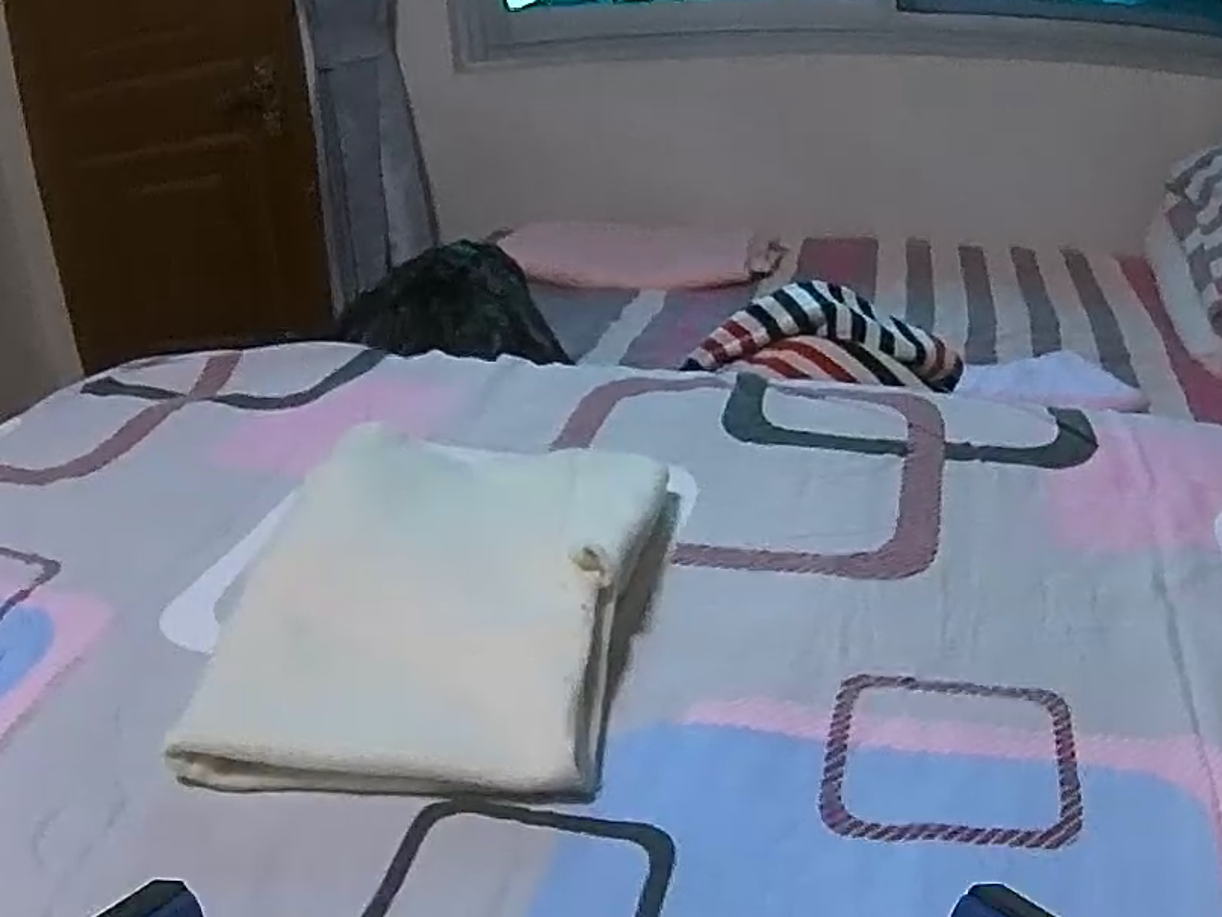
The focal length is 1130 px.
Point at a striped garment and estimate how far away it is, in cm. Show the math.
Location: (825, 348)
Edge pixels: (722, 323), (947, 342)
Size in pixels = √((947 - 722)² + (342 - 323)²) = 226 px
Physical size ≈ 26.5 cm
Depth = focal length · physical size / size in pixels = 1130 · 26.5 / 226 = 132.5 cm
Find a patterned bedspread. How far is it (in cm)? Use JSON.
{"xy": [1112, 606], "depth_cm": 51.8}
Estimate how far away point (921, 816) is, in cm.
41.5
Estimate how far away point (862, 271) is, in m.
1.963
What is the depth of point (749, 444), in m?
0.703
